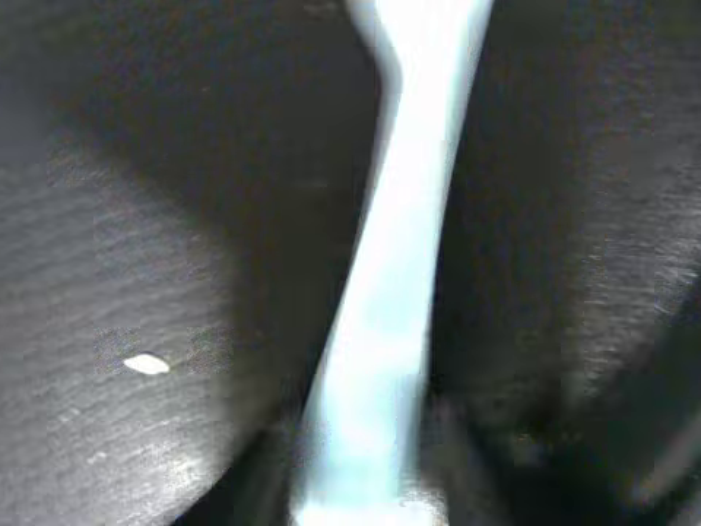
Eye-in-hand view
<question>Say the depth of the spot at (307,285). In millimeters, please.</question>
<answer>Approximately 97 mm.</answer>
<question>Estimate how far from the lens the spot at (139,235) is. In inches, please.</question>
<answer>Approximately 4.0 in.</answer>
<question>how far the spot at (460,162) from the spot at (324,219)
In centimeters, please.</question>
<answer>Approximately 2.8 cm.</answer>
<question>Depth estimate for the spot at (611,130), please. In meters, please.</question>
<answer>Approximately 0.084 m.</answer>
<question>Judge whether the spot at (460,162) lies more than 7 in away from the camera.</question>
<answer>No.</answer>
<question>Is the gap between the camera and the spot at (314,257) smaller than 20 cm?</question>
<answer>Yes.</answer>
